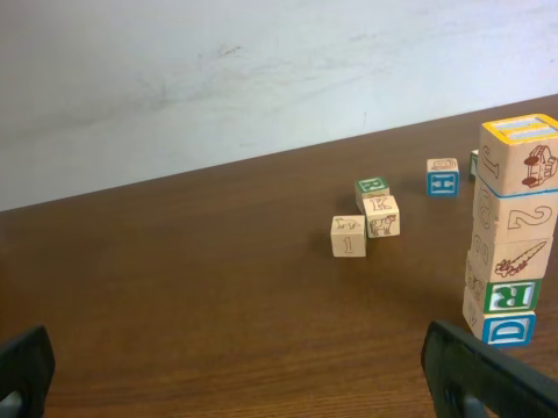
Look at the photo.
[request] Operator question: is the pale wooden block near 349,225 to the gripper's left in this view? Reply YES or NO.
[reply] NO
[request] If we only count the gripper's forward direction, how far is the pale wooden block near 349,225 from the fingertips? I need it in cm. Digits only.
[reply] 24.4
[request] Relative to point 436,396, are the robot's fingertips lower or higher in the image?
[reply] higher
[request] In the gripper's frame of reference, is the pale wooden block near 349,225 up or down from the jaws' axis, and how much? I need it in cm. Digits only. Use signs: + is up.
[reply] -9.9
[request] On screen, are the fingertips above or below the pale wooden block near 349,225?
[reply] below
